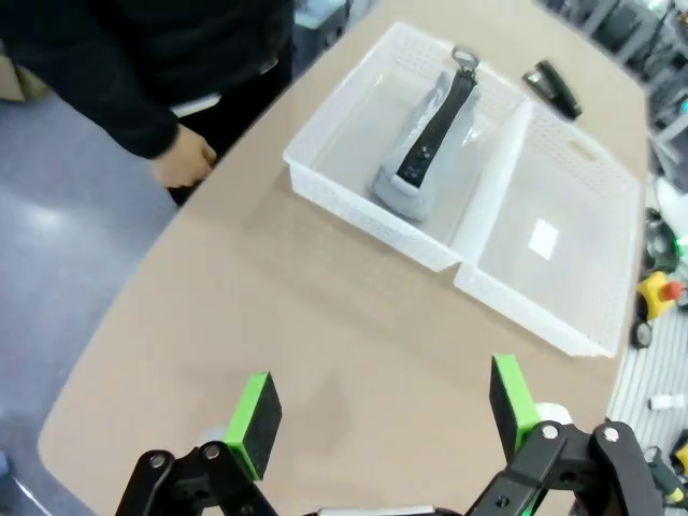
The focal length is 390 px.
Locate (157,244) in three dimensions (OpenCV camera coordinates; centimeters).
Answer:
(-20.8, -2.1, 39.8)

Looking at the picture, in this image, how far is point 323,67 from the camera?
0.513m

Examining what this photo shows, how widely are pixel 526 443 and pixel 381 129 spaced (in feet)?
1.511

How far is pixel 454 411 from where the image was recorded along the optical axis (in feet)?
1.290

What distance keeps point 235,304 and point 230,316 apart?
14 mm

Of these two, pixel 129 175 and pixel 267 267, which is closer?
pixel 267 267

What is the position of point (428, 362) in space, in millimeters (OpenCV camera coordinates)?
(90, 107, 406)

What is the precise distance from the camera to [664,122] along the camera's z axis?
1.972 meters

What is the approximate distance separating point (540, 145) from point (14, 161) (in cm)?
203.0

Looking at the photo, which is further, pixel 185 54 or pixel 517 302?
pixel 185 54

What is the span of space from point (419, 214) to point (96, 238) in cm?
133.8

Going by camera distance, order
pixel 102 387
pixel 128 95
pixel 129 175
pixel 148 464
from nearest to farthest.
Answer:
pixel 148 464 < pixel 102 387 < pixel 128 95 < pixel 129 175

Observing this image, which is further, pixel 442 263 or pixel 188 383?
pixel 442 263

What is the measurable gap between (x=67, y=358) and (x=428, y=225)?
133.5 centimetres

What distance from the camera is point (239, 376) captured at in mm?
371

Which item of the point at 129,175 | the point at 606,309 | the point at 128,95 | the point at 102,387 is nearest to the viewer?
the point at 102,387

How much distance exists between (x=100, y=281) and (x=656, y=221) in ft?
5.599

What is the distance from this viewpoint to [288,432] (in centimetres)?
36.1

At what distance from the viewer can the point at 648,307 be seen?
0.606m

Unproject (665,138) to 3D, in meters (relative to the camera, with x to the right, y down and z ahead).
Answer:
(2.223, -0.873, 1.941)

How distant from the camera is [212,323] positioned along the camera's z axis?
383 millimetres

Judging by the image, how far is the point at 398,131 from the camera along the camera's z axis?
493 mm

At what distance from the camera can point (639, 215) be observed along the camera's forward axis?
1.761ft
